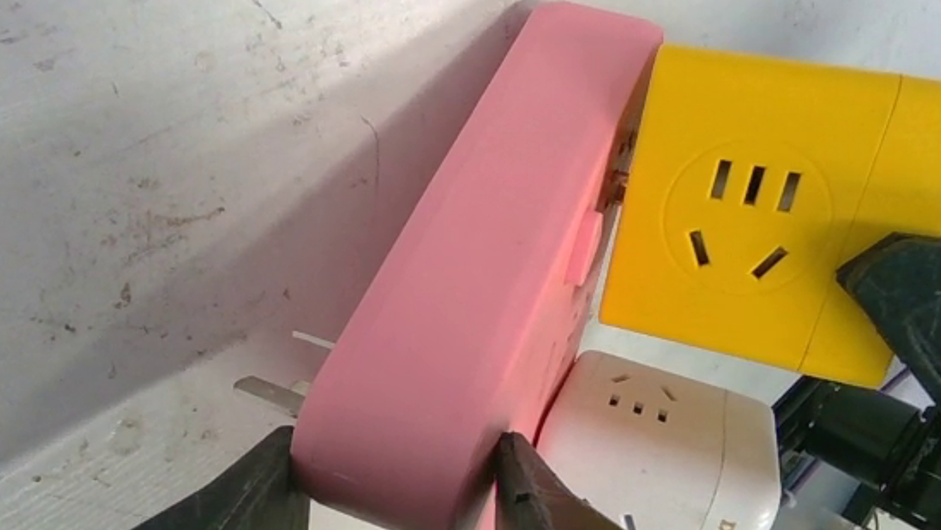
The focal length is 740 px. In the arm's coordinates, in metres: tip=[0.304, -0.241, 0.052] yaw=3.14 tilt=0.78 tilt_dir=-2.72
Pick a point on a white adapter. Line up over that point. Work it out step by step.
White adapter: at (659, 445)
Where the gripper would land: (276, 350)
Gap right in the image ≈ 0.063 m
Gap up in the image ≈ -0.021 m
Image right, in the arm's axes = (cos(yaw), sin(yaw)) = (cos(3.14), sin(3.14)) = (-1.000, 0.002)
Image up, in the arm's axes = (-sin(yaw), cos(yaw)) = (-0.002, -1.000)
Move = gap right × image right + gap up × image up = 0.063 × (-1.000, 0.002) + (-0.021) × (-0.002, -1.000) = (-0.063, 0.021) m
Target = tip + move = (0.304, -0.241) + (-0.063, 0.021) = (0.241, -0.220) m
Length of the move = √((-0.063)² + 0.021²) = 0.066 m
Already lined up (within 0.02 m)? 0.066 ≥ 0.02, so no
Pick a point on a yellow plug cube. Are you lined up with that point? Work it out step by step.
Yellow plug cube: at (801, 158)
Where the gripper would land: (276, 350)
Gap right in the image ≈ 0.069 m
Gap up in the image ≈ 0.052 m
Image right, in the arm's axes = (cos(yaw), sin(yaw)) = (cos(3.14), sin(3.14)) = (-1.000, 0.002)
Image up, in the arm's axes = (-sin(yaw), cos(yaw)) = (-0.002, -1.000)
Move = gap right × image right + gap up × image up = 0.069 × (-1.000, 0.002) + 0.052 × (-0.002, -1.000) = (-0.069, -0.052) m
Target = tip + move = (0.304, -0.241) + (-0.069, -0.052) = (0.235, -0.293) m
Length of the move = √((-0.069)² + (-0.052)²) = 0.086 m
Lined up (within 0.02 m)? 0.086 ≥ 0.02, so no
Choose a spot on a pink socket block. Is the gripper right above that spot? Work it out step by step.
Pink socket block: at (443, 373)
Where the gripper would land: (276, 350)
Gap right in the image ≈ -0.002 m
Gap up in the image ≈ 0.026 m, after correcting for the viewing angle (in raw pixels, the point is below the landing spot)
Image right, in the arm's axes = (cos(yaw), sin(yaw)) = (cos(3.14), sin(3.14)) = (-1.000, 0.002)
Image up, in the arm's axes = (-sin(yaw), cos(yaw)) = (-0.002, -1.000)
Move = gap right × image right + gap up × image up = -0.002 × (-1.000, 0.002) + 0.026 × (-0.002, -1.000) = (0.002, -0.026) m
Target = tip + move = (0.304, -0.241) + (0.002, -0.026) = (0.306, -0.267) m
Length of the move = √(0.002² + (-0.026)²) = 0.026 m
Lined up (within 0.02 m)? 0.026 ≥ 0.02, so no
